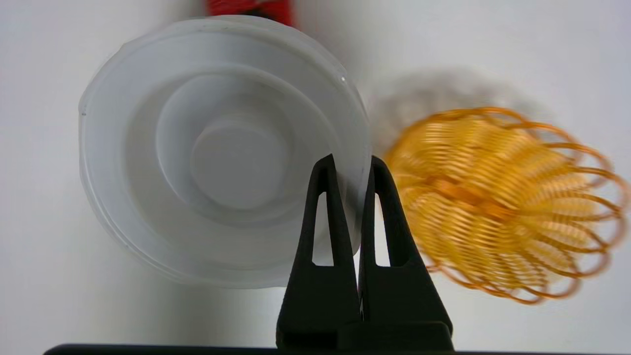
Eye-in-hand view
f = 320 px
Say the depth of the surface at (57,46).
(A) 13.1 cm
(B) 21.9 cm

(B) 21.9 cm

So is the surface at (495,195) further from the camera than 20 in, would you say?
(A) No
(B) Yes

(A) No

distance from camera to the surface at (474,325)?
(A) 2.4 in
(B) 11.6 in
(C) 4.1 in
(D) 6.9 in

(B) 11.6 in

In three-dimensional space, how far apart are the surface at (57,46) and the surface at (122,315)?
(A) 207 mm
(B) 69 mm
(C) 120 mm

(A) 207 mm

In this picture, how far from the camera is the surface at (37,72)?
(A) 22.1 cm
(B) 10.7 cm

(A) 22.1 cm

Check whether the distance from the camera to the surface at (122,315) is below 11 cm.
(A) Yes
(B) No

(B) No

